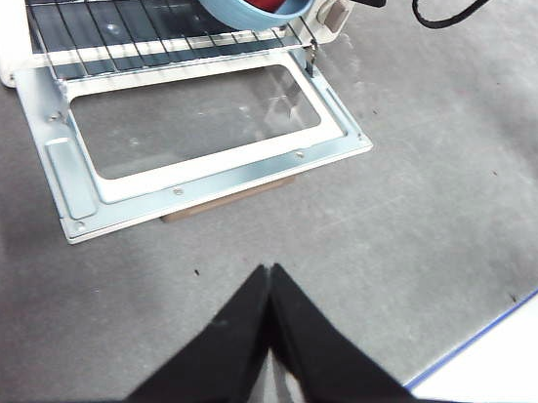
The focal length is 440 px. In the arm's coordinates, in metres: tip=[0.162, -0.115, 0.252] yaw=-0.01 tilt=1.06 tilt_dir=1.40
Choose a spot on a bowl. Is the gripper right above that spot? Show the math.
Bowl: at (244, 4)
Going straight down, the gripper lands: below the picture
Error right in the picture ~ 0.003 m
Error up in the picture ~ 0.286 m
Picture right, in the arm's axes = (cos(yaw), sin(yaw)) = (cos(-0.01), sin(-0.01)) = (1.000, -0.010)
Picture up, in the arm's axes = (-sin(yaw), cos(yaw)) = (0.010, 1.000)
Move = error right * picture right + error up * picture up = 0.003 * (1.000, -0.010) + 0.286 * (0.010, 1.000) = (0.006, 0.286) m
Goal = tip + move = (0.162, -0.115) + (0.006, 0.286) = (0.168, 0.171) m
Length of the move = sqrt(0.006**2 + 0.286**2) = 0.286 m
Lined up (within 0.02 m)? 0.286 >= 0.02, so no
